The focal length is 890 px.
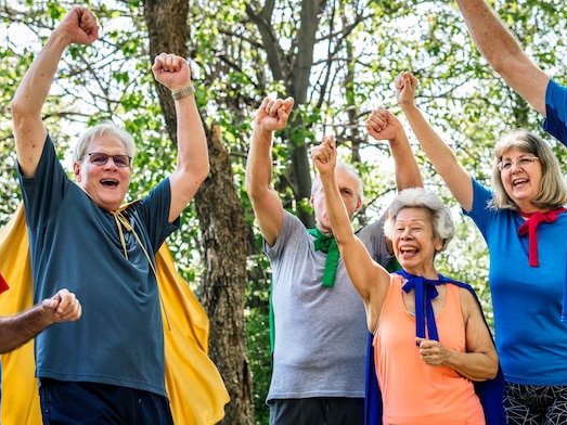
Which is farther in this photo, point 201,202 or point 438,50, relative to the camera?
point 438,50

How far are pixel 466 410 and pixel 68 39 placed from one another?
2.21 metres

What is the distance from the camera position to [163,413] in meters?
3.64

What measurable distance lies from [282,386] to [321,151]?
1.14 metres

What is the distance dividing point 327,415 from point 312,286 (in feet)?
1.98

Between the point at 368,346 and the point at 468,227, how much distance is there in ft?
46.4

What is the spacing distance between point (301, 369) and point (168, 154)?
683cm

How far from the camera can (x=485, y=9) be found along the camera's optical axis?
339 centimetres

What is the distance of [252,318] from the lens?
11.8m

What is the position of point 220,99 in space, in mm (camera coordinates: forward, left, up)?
(11795, 835, 1504)

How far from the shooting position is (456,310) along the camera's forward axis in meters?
3.83

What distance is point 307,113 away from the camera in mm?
10699

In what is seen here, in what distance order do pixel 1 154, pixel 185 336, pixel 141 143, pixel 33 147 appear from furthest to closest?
pixel 1 154, pixel 141 143, pixel 185 336, pixel 33 147

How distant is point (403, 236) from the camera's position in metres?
3.94

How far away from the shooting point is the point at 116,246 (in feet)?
11.9

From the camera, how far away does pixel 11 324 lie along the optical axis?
320 cm

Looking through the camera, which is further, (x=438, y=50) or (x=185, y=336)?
(x=438, y=50)

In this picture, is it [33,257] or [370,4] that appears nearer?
[33,257]

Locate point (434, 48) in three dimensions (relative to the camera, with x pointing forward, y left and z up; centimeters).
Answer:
(1189, -203, 221)

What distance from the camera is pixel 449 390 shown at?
364 cm

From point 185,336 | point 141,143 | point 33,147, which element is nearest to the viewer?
point 33,147

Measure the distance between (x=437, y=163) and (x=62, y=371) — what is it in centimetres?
199

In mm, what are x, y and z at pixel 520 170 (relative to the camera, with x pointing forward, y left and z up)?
(4124, -1111, 195)
